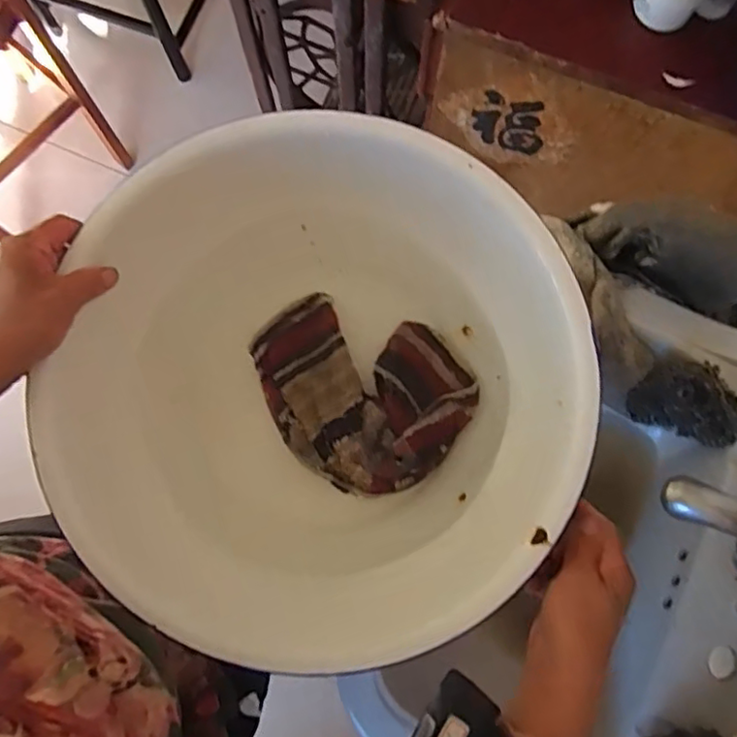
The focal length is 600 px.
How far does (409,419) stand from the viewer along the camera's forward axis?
0.508 m

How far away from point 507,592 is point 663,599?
225 millimetres

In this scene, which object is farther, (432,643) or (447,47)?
(447,47)

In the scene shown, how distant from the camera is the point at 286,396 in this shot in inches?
19.91

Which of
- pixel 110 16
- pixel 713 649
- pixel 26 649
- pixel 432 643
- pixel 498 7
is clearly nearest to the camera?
pixel 26 649

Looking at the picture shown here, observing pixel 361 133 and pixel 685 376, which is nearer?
pixel 361 133

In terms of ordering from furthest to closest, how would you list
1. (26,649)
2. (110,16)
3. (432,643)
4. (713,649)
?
(110,16) → (713,649) → (432,643) → (26,649)

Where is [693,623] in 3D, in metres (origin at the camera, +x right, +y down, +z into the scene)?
(0.279, 0.218, 0.519)

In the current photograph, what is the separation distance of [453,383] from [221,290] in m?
0.224

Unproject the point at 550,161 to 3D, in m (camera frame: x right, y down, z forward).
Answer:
(0.246, -0.280, 0.819)

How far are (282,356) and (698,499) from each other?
1.106ft

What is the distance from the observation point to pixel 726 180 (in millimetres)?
718

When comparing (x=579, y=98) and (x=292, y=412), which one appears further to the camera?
(x=579, y=98)

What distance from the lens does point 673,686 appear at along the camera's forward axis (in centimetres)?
50.5

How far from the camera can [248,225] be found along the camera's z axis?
1.701 feet

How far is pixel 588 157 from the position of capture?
30.86 inches

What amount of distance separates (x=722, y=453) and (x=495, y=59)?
0.479 m

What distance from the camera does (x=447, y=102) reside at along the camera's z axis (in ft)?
2.569

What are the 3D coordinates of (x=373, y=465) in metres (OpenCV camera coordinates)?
(0.004, 0.080, 0.498)

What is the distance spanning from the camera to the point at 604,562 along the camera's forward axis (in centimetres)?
41.6

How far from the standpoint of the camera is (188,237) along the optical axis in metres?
0.514

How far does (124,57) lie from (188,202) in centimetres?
134.1
